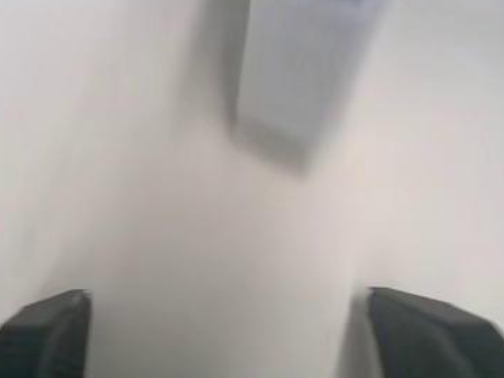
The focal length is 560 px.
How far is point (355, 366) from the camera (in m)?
0.10
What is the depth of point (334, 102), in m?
0.10
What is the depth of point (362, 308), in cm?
10.3
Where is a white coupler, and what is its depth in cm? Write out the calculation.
Location: (304, 51)
Edge pixels: (249, 25), (359, 59)
Apparent size = √((359 - 249)² + (59 - 25)²) = 115 px
True size ≈ 1.9 cm
Depth = focal length · true size / apparent size = 560 · 1.9 / 115 = 9.3 cm
